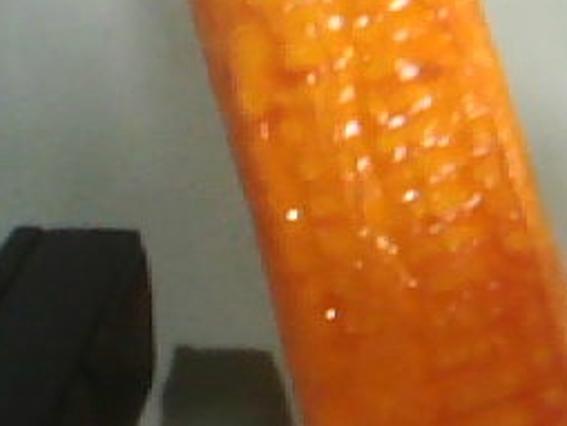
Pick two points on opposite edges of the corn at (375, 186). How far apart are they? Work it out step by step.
Physical size ≈ 3.1 cm
Edge pixels: (256, 218), (523, 148)
Apparent size = √((523 - 256)² + (218 - 148)²) = 276 px
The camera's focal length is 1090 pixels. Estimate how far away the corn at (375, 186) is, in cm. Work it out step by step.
Distance from the camera = focal length · physical size / apparent size = 1090 · 3.1 / 276 = 12.2 cm
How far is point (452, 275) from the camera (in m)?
0.117
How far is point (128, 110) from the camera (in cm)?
15.5
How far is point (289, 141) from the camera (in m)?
0.118
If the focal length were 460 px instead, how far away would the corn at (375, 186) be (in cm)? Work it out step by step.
Distance from the camera = focal length · physical size / apparent size = 460 · 3.1 / 276 = 5.2 cm
